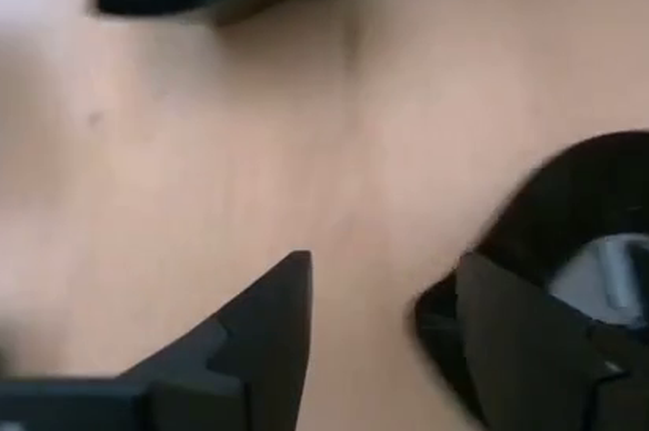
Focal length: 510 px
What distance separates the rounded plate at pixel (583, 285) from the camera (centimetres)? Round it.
12

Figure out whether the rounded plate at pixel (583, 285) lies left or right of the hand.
right

